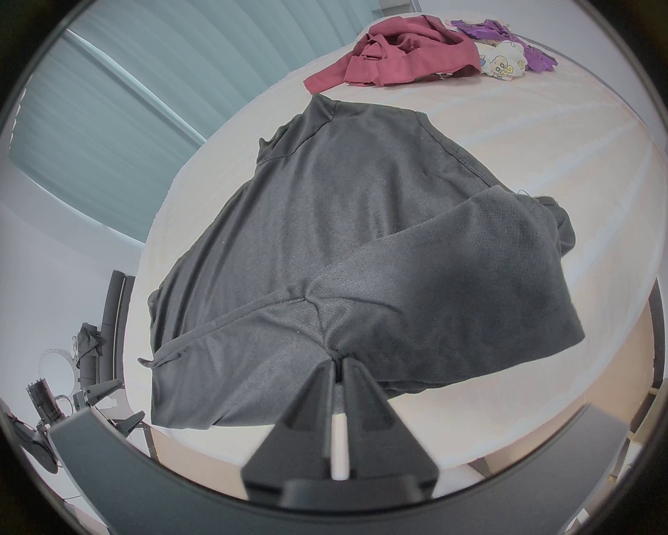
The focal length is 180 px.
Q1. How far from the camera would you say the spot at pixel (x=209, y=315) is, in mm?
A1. Maybe 196 mm.

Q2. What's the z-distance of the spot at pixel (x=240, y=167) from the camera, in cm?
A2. I'd say 32.5 cm.

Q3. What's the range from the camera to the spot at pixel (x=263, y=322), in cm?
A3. Close to 15.5 cm.

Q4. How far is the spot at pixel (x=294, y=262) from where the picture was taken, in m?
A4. It's roughly 0.163 m from the lens.

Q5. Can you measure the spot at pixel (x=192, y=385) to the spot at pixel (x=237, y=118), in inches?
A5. Close to 40.6 in.

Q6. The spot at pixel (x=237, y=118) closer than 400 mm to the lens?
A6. No

